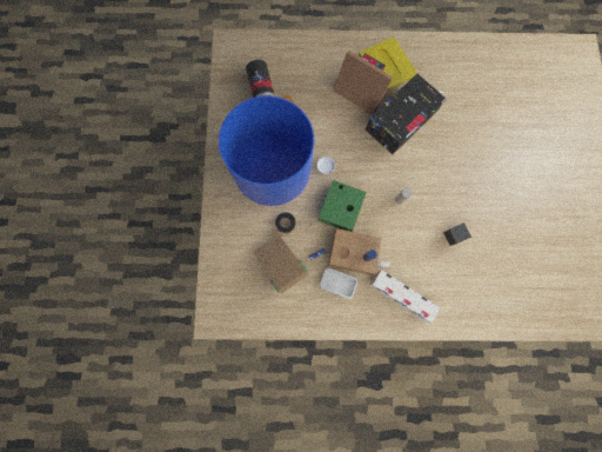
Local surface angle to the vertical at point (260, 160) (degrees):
90
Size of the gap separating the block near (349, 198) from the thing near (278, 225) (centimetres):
6
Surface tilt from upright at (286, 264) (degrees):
66
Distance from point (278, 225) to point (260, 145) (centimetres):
25
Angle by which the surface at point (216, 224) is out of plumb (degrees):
90
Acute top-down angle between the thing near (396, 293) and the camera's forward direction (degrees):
60
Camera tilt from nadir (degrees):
12
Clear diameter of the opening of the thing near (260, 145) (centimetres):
23
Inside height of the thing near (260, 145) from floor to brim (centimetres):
19
